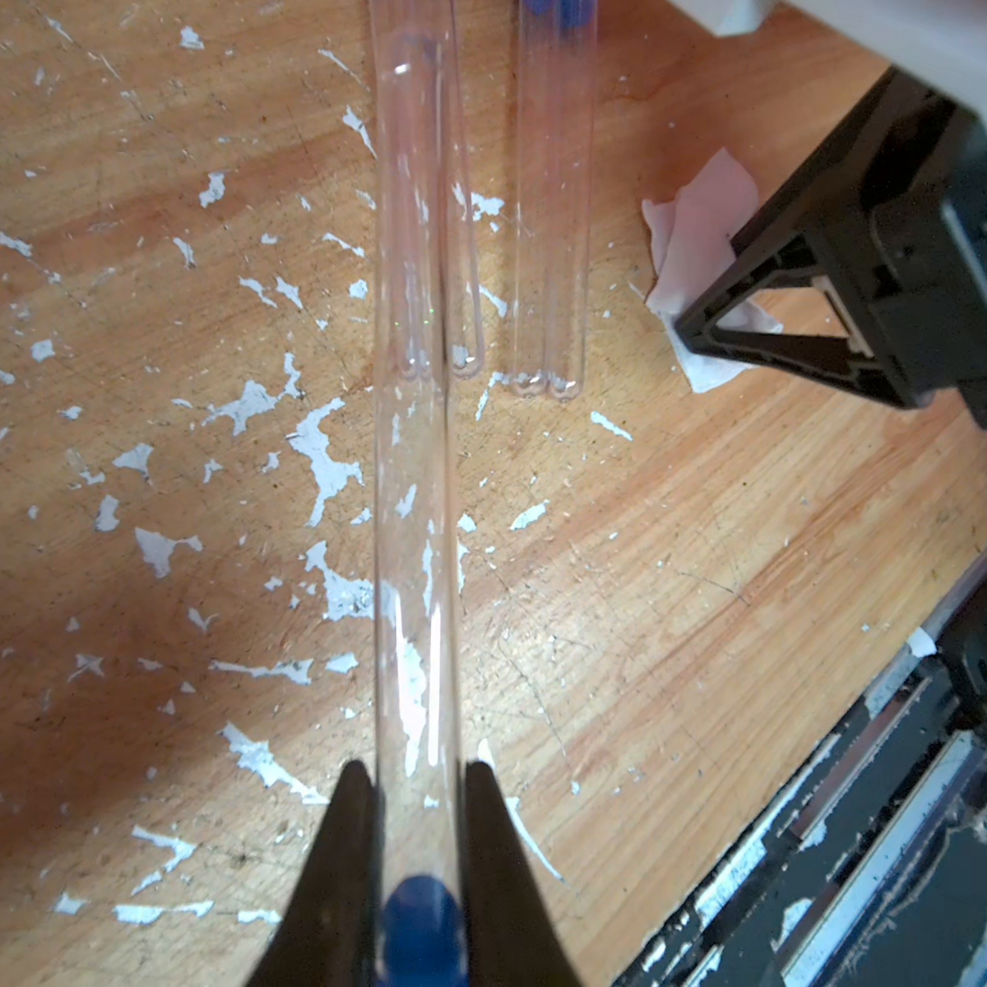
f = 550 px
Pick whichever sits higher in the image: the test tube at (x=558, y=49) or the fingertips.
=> the test tube at (x=558, y=49)
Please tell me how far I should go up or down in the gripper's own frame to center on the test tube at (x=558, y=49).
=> up: 5.1 in
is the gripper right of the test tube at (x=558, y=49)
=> no
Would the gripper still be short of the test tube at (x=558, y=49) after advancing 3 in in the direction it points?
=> yes
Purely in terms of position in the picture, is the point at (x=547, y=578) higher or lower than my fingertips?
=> higher
